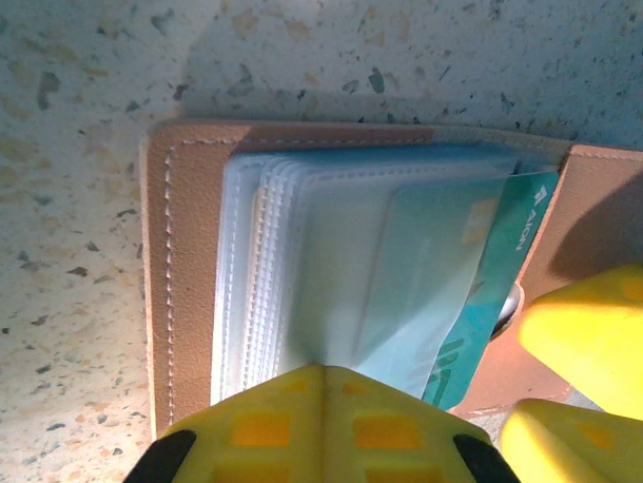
- Which object, point column 484, row 221 or point column 310, row 427, has more distance to the camera?
- I think point column 484, row 221.
- Please report the distance between the lens and the card holder near column 186, row 250.
- Around 7.1 centimeters.
- Checking: how far is point column 255, row 233 from my camera right now?
- 7.1 centimeters.
- Is the gap between the camera and point column 103, row 326 smaller than 10 centimeters? Answer yes or no.
- Yes
